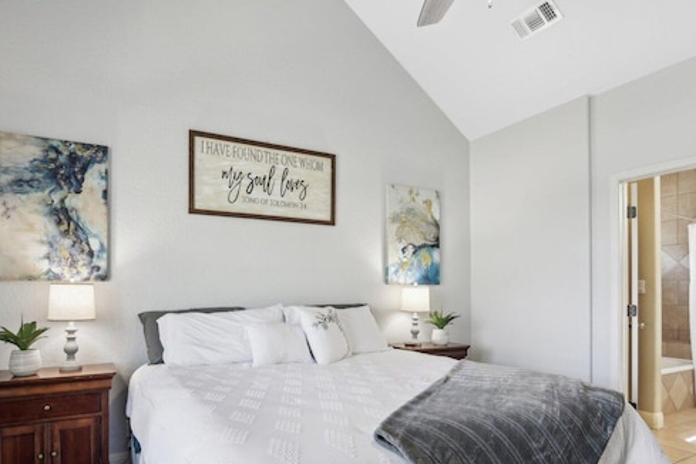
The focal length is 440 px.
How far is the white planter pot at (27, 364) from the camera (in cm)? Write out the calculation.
Endpoints: (8, 363), (41, 363)
True size: about 18.1 cm
Apparent size = 41 - 8 = 33 px
Depth = focal length * true size / apparent size = 440 * 18.1 / 33 = 241.3 cm
